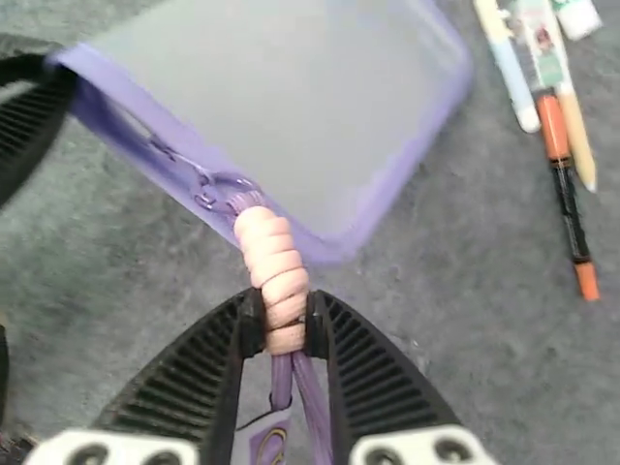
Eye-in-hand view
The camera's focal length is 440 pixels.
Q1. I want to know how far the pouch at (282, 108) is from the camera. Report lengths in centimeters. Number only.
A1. 26.9

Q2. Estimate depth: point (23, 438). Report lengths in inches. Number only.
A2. 11.0

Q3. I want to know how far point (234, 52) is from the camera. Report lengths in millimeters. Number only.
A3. 266

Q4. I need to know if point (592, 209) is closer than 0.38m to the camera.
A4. yes

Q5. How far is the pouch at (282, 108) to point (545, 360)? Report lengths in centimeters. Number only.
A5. 24.2

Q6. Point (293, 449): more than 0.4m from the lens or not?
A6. no

